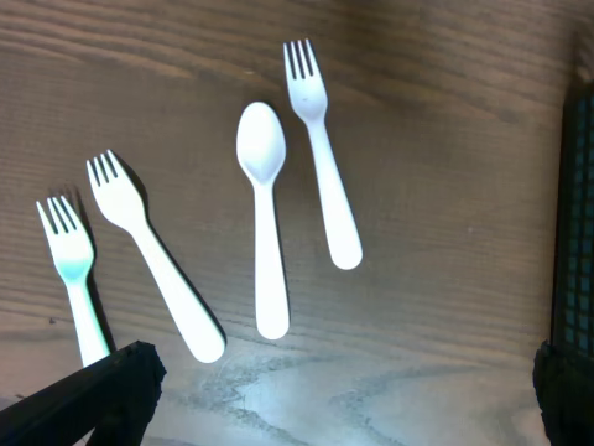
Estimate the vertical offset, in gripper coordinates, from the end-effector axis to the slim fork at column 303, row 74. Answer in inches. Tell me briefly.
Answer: It's 1.6 inches up in the gripper's frame.
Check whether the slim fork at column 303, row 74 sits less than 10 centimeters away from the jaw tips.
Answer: No
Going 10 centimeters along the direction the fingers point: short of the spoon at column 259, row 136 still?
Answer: Yes
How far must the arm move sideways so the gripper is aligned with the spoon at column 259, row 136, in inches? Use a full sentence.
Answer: The lateral offset of the spoon at column 259, row 136 from the gripper fingertips is 2.3 inches to the left.
